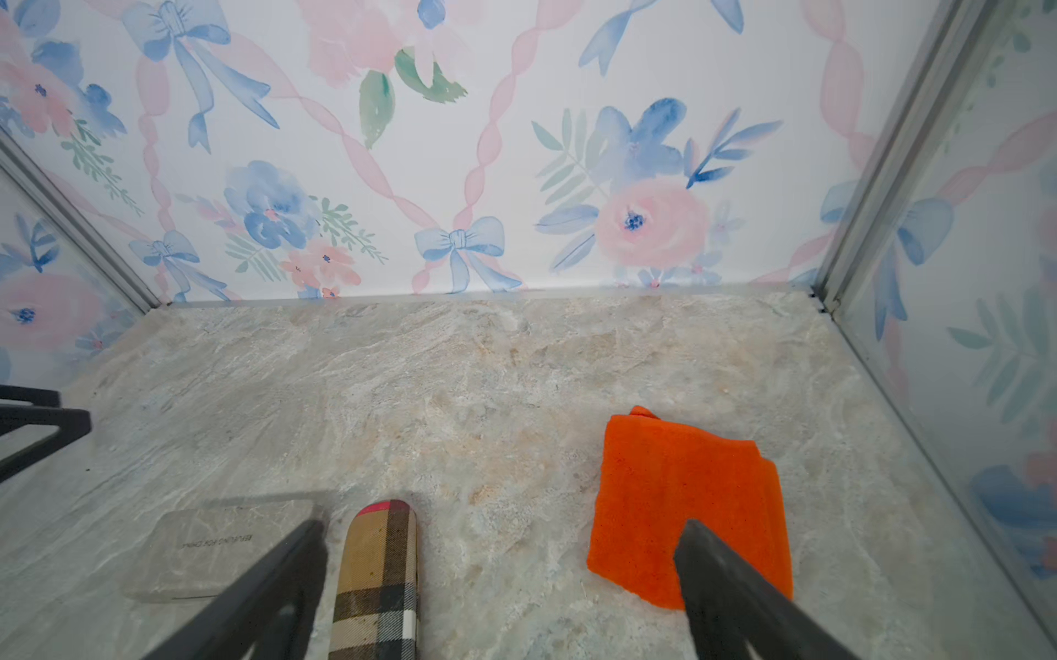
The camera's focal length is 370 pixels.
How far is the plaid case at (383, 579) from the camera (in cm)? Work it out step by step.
Real size ≈ 6.1 cm
Edges: (338, 579), (417, 579)
Apparent size = 417 − 338 = 79 px
Distance = focal length × real size ÷ apparent size = 370 × 6.1 ÷ 79 = 28.6 cm
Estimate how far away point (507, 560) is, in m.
0.32
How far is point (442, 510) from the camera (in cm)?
35.7
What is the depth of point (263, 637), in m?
0.07
